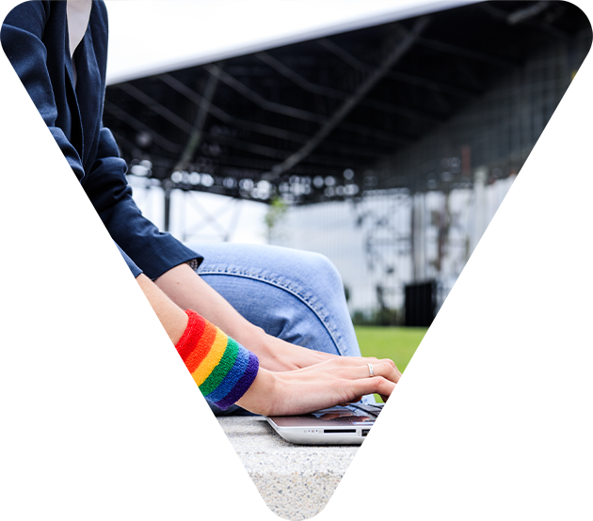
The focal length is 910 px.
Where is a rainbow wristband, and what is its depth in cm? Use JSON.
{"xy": [208, 363], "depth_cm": 73.3}
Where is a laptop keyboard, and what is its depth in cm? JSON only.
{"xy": [427, 414], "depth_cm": 80.0}
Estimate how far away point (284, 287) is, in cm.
97.6
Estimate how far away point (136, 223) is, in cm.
95.1
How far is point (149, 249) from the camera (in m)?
0.935
